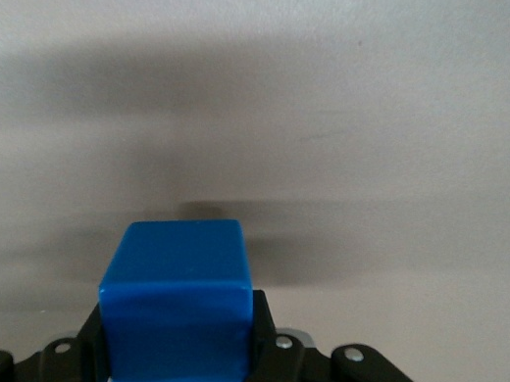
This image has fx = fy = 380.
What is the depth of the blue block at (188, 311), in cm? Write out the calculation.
Physical size ≈ 4.9 cm
Opposite edges: (101, 313), (251, 310)
Size in pixels = √((251 - 101)² + (313 - 310)²) = 150 px
Depth = focal length × physical size / size in pixels = 380 × 4.9 / 150 = 12.4 cm
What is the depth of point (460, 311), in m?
0.20
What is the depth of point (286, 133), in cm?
17.2
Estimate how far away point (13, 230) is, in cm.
19.8
